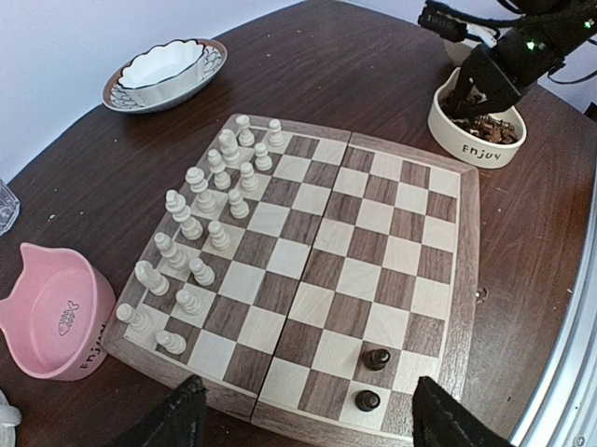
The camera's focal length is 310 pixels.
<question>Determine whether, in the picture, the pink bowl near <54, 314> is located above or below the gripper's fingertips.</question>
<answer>above</answer>
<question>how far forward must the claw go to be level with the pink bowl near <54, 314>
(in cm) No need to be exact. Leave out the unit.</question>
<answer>12</answer>
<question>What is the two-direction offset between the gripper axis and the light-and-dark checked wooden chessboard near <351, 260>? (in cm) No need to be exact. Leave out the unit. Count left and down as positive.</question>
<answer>-3, 4</answer>
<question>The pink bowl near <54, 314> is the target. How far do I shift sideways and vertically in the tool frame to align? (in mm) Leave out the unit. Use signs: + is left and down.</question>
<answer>256, 87</answer>
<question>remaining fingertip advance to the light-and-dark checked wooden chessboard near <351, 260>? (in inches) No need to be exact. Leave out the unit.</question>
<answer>6</answer>
